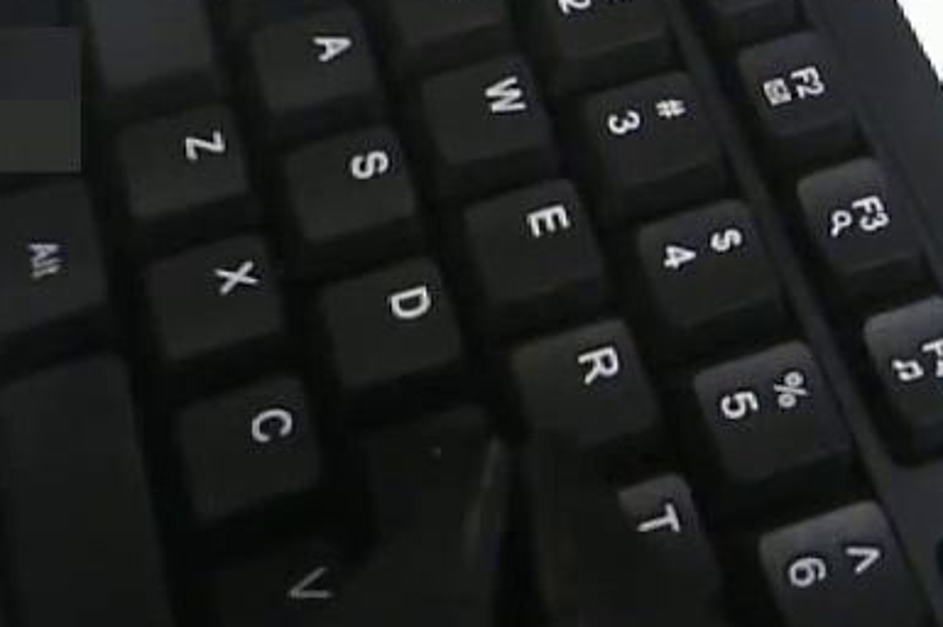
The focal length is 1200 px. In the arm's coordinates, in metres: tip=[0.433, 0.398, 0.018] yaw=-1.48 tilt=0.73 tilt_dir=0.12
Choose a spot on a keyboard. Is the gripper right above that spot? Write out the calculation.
Keyboard: at (300, 138)
Going straight down, the gripper lands at: (512, 593)
Error right in the image ≈ -0.027 m
Error up in the image ≈ 0.056 m
Image right, in the arm's axes = (cos(yaw), sin(yaw)) = (cos(-1.48), sin(-1.48)) = (0.091, -0.996)
Image up, in the arm's axes = (-sin(yaw), cos(yaw)) = (0.996, 0.091)
Move = error right × image right + error up × image up = -0.027 × (0.091, -0.996) + 0.056 × (0.996, 0.091) = (0.053, 0.032) m
Goal = tip + move = (0.433, 0.398) + (0.053, 0.032) = (0.486, 0.430) m
Distance to move = √(0.053² + 0.032²) = 0.062 m
Lined up (within 0.02 m)? 0.062 ≥ 0.02, so no
